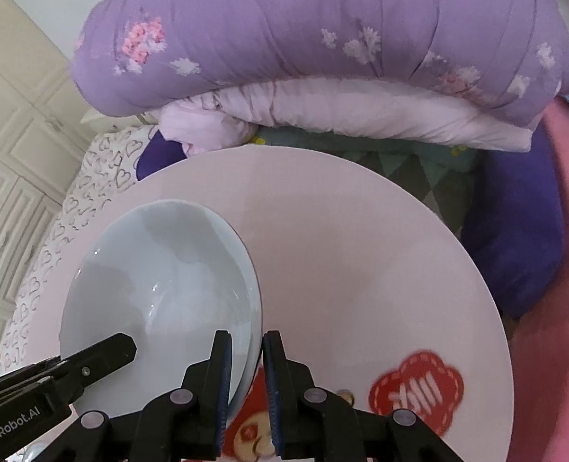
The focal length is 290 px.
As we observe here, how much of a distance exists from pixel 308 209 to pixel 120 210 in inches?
9.72

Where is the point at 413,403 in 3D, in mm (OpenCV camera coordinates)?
(95, 114, 162)

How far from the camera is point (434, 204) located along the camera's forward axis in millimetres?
546

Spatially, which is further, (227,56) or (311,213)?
(227,56)

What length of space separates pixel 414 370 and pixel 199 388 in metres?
0.162

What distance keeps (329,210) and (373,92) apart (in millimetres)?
299

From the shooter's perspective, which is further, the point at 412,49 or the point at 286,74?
the point at 286,74

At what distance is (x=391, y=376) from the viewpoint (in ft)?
0.581

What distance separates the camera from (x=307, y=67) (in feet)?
1.195

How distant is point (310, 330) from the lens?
0.687ft

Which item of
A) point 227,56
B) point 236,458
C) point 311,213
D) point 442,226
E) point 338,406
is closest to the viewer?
point 338,406

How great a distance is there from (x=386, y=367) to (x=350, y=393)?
32 millimetres

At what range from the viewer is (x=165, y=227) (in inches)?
5.64

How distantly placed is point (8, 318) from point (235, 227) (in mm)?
1793

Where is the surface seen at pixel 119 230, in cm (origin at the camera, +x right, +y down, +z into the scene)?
(-8.9, -0.2, 14.1)

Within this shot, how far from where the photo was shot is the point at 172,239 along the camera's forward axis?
148 mm

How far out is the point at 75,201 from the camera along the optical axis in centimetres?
110.1

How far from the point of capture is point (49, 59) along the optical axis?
1021mm

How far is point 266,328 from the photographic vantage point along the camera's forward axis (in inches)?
8.59

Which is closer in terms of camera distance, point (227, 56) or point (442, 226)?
point (442, 226)

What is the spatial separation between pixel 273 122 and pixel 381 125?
8.34 inches

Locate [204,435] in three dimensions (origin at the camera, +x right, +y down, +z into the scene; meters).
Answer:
(-0.019, 0.052, 0.058)

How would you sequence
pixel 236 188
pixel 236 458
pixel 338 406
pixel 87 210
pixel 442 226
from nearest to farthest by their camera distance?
1. pixel 338 406
2. pixel 236 458
3. pixel 442 226
4. pixel 236 188
5. pixel 87 210
